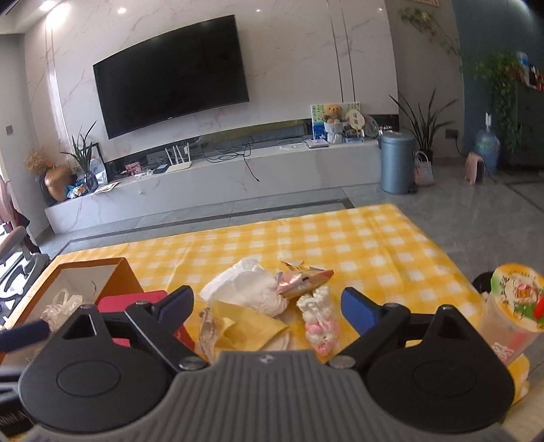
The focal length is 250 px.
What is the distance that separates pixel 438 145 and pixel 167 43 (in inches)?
92.77

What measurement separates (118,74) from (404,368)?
83.73 inches

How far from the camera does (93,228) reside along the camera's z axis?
184.2cm

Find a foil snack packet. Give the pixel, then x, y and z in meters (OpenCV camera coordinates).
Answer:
(302, 278), at (0.049, 0.070, 0.352)

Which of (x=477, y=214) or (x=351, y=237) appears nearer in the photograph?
(x=351, y=237)

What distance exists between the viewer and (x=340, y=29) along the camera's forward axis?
136.8 cm

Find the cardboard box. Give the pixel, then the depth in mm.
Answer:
[88, 282], 424 mm

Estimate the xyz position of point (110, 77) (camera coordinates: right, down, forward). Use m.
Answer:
(-1.191, -1.150, 1.396)

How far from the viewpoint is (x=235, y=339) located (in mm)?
327

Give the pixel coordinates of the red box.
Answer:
(122,302)

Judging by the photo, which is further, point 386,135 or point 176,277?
point 386,135

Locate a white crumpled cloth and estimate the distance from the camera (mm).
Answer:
[251,289], 375 mm

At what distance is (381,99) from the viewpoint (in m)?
1.635

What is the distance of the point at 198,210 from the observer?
175.7 centimetres

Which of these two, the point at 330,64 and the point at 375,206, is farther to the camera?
the point at 330,64

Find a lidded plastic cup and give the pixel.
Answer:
[513,306]

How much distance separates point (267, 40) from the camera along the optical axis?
1430 mm

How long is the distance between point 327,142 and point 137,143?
1478mm

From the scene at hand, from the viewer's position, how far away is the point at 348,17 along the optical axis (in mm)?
1309

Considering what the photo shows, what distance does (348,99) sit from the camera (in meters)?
1.654

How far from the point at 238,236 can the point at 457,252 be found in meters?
1.058

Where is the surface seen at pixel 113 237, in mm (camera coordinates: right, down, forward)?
(-1139, 60, 1633)

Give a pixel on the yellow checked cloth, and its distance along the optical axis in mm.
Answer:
(340,238), 539 mm
